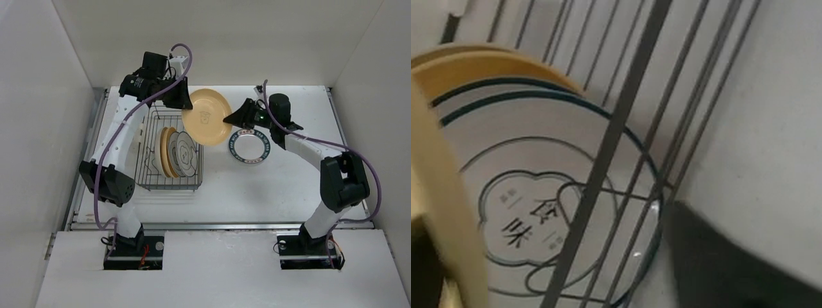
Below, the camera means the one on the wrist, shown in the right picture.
The estimated depth of point <646, 135> from the camera is 41 centimeters.
Point <681, 148> sits 38 centimeters from the camera.
Along the viewing axis, point <551, 26> lies beyond point <745, 174> by 17 centimeters.
Point <490, 200> appears at a camera distance of 35 centimeters.
The straight-line distance between point <662, 108> and point <551, 26> is 18 centimeters.
Point <417, 15> lies at roughly 44 centimeters from the camera.
The estimated depth of point <662, 108> from the camera is 39 centimeters.
